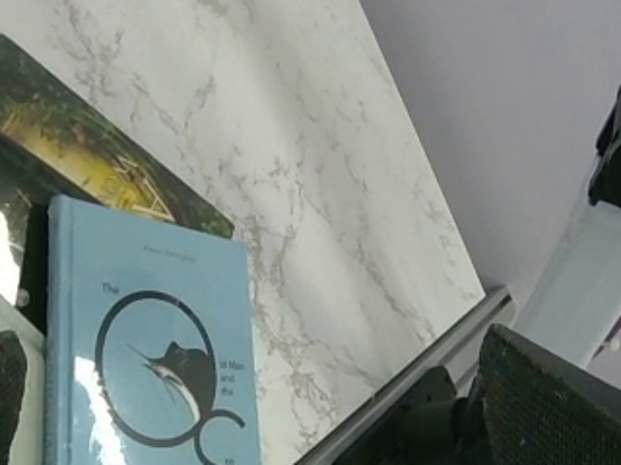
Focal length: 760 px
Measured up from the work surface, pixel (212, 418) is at 2.2 inches.
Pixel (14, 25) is 0.0 inches above the work surface.
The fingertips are 11.8 inches off the work surface.
